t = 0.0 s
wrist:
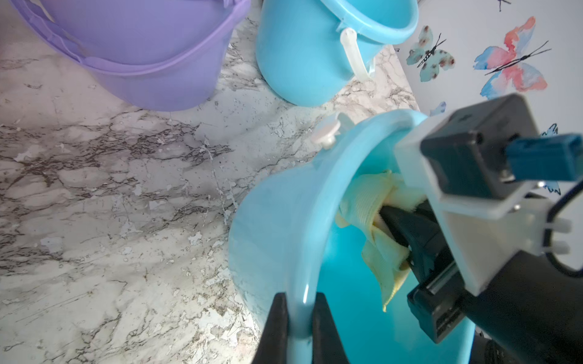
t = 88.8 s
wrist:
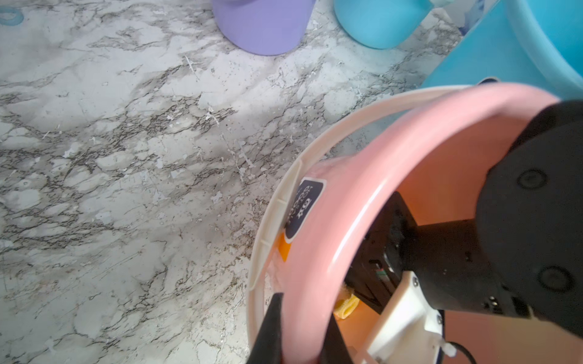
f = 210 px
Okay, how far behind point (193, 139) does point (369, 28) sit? 0.077 m
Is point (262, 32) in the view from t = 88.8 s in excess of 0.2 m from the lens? yes
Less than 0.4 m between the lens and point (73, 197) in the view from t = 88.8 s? yes
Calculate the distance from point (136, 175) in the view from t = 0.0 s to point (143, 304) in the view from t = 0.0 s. 0.133 m
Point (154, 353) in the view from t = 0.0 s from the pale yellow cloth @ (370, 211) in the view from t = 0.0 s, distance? 0.249 m
